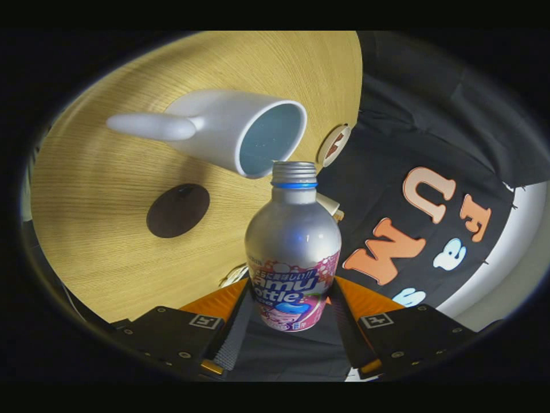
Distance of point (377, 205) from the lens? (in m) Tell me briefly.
Point (377, 205) sits 0.628 m from the camera.
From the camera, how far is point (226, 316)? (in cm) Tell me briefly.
From the lens, point (226, 316) is about 8.3 cm away.
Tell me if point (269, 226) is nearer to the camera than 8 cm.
Nope.
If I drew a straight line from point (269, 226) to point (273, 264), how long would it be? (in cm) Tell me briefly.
Taking depth into account, point (269, 226) and point (273, 264) are 2.6 cm apart.
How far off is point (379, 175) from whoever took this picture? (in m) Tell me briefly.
Point (379, 175) sits 0.617 m from the camera.
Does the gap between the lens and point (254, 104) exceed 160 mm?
Nope.
